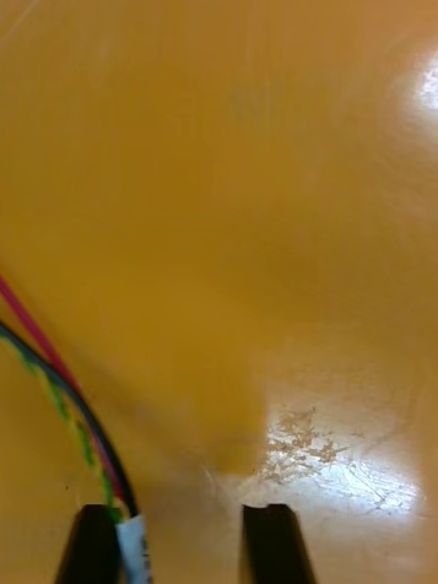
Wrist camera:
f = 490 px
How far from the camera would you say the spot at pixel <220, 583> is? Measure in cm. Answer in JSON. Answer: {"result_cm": 13.1}
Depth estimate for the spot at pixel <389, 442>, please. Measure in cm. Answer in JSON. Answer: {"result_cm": 11.6}
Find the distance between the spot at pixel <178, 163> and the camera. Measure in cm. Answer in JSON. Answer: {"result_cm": 8.5}
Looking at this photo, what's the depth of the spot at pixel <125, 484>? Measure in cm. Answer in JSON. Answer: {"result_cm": 11.2}
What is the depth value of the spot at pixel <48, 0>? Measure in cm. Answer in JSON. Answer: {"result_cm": 7.3}
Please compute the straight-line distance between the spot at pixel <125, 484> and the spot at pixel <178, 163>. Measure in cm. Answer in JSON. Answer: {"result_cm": 7.4}
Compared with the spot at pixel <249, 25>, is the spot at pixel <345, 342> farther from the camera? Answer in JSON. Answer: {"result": true}
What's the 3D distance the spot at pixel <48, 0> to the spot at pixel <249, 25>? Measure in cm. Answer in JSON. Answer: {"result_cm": 3.2}
